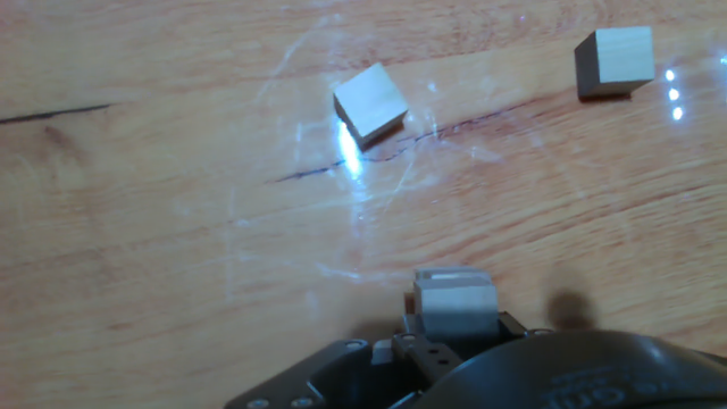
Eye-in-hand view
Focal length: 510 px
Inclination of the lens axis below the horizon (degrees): 88 degrees
